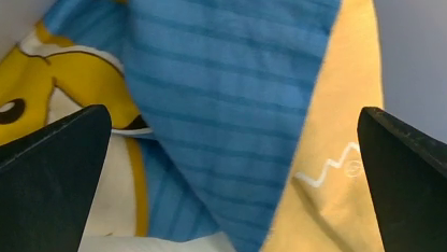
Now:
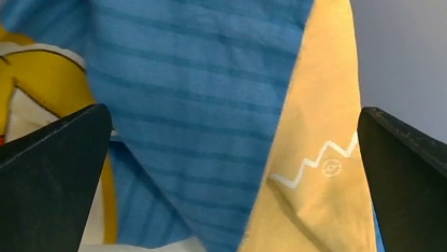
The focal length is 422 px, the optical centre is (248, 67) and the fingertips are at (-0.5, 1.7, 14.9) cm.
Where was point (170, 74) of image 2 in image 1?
[202, 76]
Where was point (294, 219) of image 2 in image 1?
[317, 217]
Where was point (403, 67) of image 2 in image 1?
[426, 72]
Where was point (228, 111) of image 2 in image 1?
[256, 111]
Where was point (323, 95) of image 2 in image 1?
[347, 98]
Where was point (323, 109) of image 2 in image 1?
[347, 111]
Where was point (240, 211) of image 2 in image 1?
[265, 208]
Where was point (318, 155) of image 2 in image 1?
[341, 156]
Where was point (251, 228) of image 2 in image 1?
[276, 225]
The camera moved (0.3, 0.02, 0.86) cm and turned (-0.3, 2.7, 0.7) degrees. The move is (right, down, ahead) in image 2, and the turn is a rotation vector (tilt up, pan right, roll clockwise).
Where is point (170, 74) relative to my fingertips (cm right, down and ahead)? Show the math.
In image 1: (202, 76)
Lens distortion: small
With the camera's turn undone = (202, 76) rotated by (0.3, -2.7, -0.7) degrees = (182, 75)
Disparity in x = 182 − 170 = 12 px
Pixels from centre = 182 − 248 = -66 px
Depth = (focal length × move right − pixels from centre × move ahead) ÷ disparity = (422 × 0.3 − (-66) × 0.86) ÷ 12 = (126.6 − (-56.76)) ÷ 12 = 183.36 ÷ 12 = 15.3 cm
Right of the camera = (x − centre x) × depth ÷ focal length = (170 − 248) × 15.3 ÷ 422 = -2.8 cm
Down from the camera = (y − centre y) × depth ÷ focal length = (74 − 67) × 15.3 ÷ 422 = 0.3 cm
From the fingertips = (right, down, depth) − fingertips = (-2.8, 0.3, 15.3) − (-0.5, 1.7, 14.9) = (-2.3, -1.4, 0.4) cm
Between the fingers? maybe
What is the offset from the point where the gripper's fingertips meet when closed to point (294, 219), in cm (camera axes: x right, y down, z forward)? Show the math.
In image 1: (317, 217)
Lens distortion: small
With the camera's turn undone = (317, 217) rotated by (0.3, -2.7, -0.7) degrees = (298, 213)
Disparity in y = 213 − 219 = -6 px, too small to triangulate
Estimated depth ≈ 21.6 cm
Right of the camera = (x − centre x) × depth ÷ focal length = (294 − 248) × 21.6 ÷ 422 = 2.4 cm
Down from the camera = (y − centre y) × depth ÷ focal length = (219 − 67) × 21.6 ÷ 422 = 7.8 cm
From the fingertips = (right, down, depth) − fingertips = (2.4, 7.8, 21.6) − (-0.5, 1.7, 14.9) = (2.9, 6.1, 6.7) cm
Between the fingers? no
